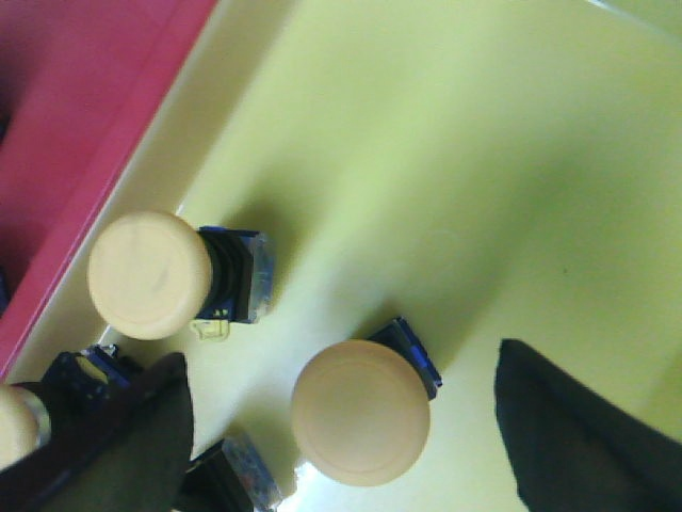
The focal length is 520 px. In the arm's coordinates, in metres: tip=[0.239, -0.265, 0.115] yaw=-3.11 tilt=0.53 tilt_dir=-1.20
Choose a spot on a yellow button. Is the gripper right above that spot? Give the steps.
Yellow button: pixel (360, 418)
Spot straight below the gripper: (369, 374)
Error right in the picture ≈ -0.003 m
Error up in the picture ≈ -0.011 m
Picture right, in the arm's axes = (cos(yaw), sin(yaw)) = (cos(-3.11), sin(-3.11)) = (-1.000, -0.032)
Picture up, in the arm's axes = (-sin(yaw), cos(yaw)) = (0.032, -1.000)
Move = error right · picture right + error up · picture up = -0.003 · (-1.000, -0.032) + (-0.011) · (0.032, -1.000) = (0.003, 0.011) m
Target = tip + move = (0.239, -0.265) + (0.003, 0.011) = (0.242, -0.254) m
Length of the move = √(0.003² + 0.011²) = 0.011 m
Lined up (within 0.02 m)? 0.011 < 0.02, so yes
